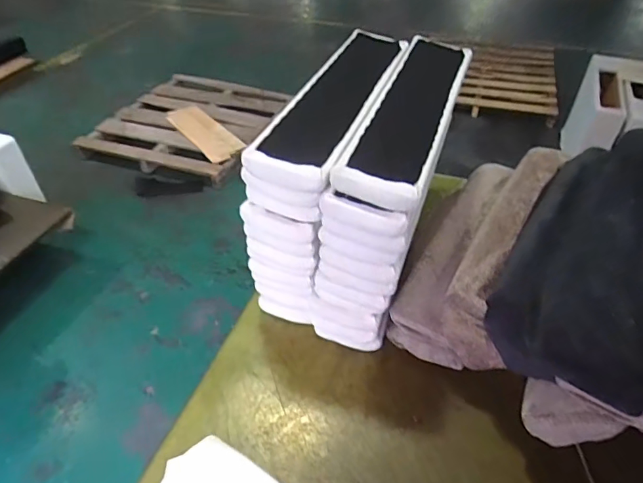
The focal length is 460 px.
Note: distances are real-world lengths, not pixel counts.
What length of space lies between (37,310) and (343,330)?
1647 millimetres

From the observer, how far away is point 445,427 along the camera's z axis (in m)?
0.749

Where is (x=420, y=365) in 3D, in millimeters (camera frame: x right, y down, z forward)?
(179, 224, 827)

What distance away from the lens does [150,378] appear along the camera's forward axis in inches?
66.82

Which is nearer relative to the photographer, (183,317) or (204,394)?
(204,394)

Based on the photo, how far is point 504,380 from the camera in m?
0.746

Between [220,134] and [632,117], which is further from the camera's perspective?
[220,134]

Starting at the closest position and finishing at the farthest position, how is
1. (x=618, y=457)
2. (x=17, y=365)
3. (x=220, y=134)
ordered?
(x=618, y=457)
(x=17, y=365)
(x=220, y=134)

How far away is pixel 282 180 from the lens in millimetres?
658

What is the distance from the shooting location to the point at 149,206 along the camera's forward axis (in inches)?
92.69

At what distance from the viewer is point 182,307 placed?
1.941m

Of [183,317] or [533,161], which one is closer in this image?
[533,161]

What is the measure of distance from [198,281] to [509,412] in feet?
5.061

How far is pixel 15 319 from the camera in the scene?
6.178ft

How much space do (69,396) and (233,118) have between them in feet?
5.207

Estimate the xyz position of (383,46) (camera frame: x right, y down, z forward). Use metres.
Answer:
(0.129, -0.405, 0.954)

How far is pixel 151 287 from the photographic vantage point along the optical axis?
2.028 meters

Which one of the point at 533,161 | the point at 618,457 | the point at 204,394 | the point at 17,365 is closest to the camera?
the point at 618,457

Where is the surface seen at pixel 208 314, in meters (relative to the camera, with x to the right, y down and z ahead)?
(-0.469, 0.303, 1.899)

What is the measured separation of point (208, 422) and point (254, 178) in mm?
417

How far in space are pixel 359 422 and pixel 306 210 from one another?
364 millimetres

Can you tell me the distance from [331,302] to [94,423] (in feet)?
4.044

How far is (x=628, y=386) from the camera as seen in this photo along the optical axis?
494 millimetres
